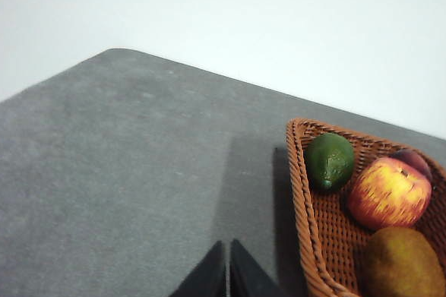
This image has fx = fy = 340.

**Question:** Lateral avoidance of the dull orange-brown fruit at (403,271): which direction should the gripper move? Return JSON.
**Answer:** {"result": "left"}

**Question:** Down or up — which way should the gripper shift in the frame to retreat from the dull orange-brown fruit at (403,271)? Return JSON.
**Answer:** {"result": "up"}

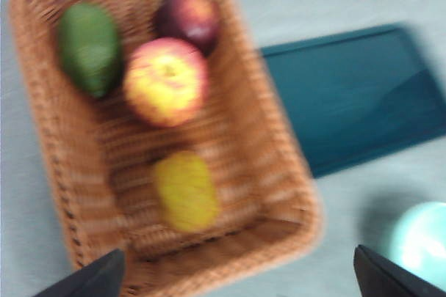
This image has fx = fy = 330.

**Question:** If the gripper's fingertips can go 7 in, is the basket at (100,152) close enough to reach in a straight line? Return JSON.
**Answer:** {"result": false}

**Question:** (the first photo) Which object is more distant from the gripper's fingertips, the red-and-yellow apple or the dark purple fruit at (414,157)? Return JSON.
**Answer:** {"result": "dark purple fruit"}

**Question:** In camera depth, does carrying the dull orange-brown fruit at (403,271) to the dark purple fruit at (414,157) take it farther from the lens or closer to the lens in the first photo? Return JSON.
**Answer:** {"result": "farther"}

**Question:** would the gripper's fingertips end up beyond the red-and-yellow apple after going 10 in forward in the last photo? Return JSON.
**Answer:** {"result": true}

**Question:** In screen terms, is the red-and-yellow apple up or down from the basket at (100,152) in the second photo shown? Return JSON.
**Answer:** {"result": "up"}

